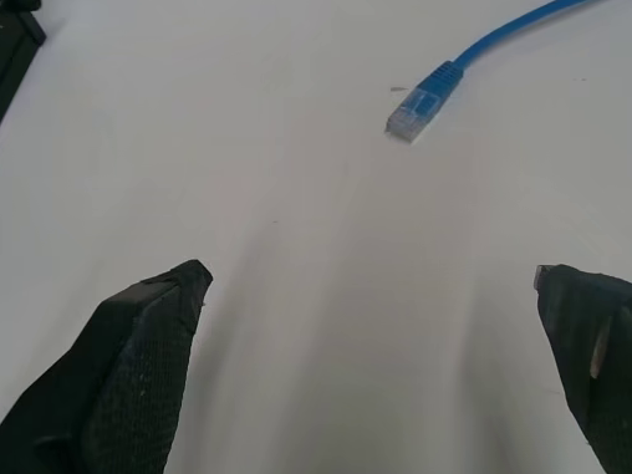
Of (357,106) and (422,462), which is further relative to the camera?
(357,106)

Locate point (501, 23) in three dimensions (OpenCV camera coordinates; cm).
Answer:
(8.1, -9.4, 21.0)

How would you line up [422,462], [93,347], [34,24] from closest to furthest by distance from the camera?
[93,347], [422,462], [34,24]

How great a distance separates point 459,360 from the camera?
0.138 metres

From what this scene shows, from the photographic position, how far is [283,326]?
151 mm

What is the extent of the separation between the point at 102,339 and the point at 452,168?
0.452 ft

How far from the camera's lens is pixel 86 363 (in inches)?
2.56

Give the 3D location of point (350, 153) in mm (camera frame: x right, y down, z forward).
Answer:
(13, -31, 184)

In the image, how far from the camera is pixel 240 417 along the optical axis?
138mm

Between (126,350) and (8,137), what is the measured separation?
19.0 cm

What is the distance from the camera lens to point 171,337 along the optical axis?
0.084 meters

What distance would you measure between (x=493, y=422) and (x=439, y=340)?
2.6cm

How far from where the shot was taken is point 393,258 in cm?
15.9

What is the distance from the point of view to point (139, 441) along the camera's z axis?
0.230 ft

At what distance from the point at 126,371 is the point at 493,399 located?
3.96 inches

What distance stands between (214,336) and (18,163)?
0.122 metres

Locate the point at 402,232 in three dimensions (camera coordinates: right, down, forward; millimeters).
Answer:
(29, -2, 164)

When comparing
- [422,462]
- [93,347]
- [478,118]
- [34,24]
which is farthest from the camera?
[34,24]

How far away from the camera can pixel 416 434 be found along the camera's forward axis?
12.9 cm

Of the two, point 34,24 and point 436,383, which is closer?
point 436,383

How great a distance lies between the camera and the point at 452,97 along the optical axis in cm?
19.3

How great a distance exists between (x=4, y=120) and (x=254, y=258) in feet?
0.464
